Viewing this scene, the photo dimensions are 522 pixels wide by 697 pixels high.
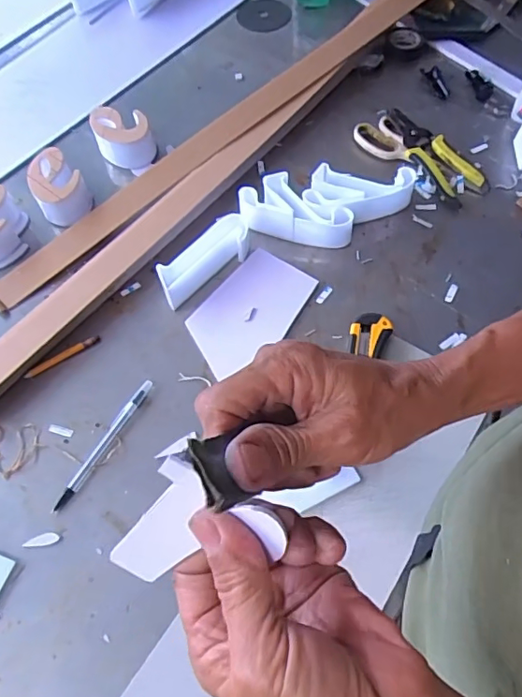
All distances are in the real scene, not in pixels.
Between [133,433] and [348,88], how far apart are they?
585mm

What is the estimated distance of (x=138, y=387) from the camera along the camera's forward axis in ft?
1.81

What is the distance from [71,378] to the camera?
559 millimetres

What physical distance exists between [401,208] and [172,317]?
0.32 m

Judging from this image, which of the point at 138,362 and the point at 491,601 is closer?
the point at 491,601

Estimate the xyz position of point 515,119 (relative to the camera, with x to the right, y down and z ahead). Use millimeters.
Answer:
(358, -321, 735)

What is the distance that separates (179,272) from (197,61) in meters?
0.41

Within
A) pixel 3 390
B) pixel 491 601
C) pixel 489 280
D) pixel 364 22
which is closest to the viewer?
pixel 491 601

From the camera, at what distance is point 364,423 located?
235mm

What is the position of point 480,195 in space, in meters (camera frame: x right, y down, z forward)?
(0.279, -0.195, 0.667)

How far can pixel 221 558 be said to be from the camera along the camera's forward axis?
21.2 centimetres

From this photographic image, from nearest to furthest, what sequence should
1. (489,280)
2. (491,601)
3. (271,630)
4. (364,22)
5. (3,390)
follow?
(271,630)
(491,601)
(3,390)
(489,280)
(364,22)

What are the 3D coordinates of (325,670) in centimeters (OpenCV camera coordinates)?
(2.3, 11.8, 19.2)

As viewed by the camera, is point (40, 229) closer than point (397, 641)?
No

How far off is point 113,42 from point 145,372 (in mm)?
613

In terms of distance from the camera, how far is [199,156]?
0.68 m

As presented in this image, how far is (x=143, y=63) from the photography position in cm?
87.3

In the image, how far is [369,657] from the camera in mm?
211

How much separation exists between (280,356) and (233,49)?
29.84 inches

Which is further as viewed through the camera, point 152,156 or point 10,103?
point 10,103

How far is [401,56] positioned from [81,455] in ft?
2.41

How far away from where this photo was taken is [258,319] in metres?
0.59

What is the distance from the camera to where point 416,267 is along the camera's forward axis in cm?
61.7
